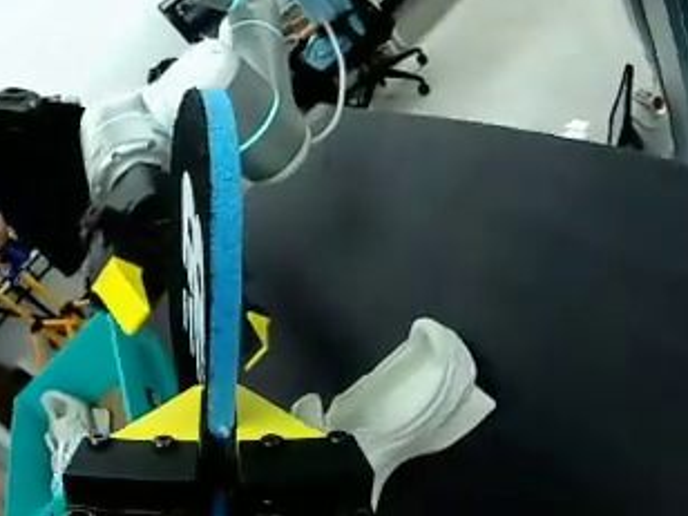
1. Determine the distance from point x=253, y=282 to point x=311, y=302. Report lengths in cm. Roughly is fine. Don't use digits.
Sixteen centimetres.
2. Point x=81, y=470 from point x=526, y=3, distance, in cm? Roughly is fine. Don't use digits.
Three hundred nine centimetres.
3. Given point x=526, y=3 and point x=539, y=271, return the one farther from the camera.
Point x=526, y=3.
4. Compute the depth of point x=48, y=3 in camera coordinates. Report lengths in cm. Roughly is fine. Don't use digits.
Two hundred twenty-five centimetres.
